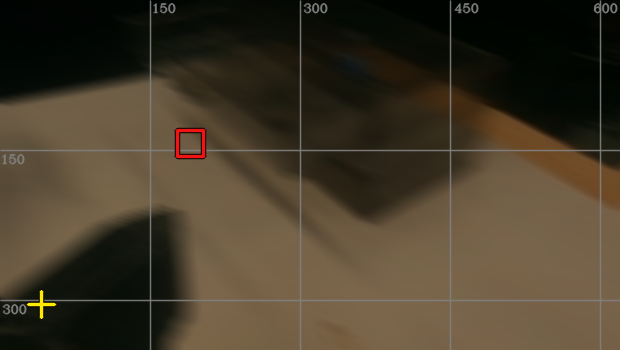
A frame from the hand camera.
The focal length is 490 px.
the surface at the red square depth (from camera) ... 45 cm
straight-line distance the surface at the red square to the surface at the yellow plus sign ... 40 cm
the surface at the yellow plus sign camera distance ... 6 cm
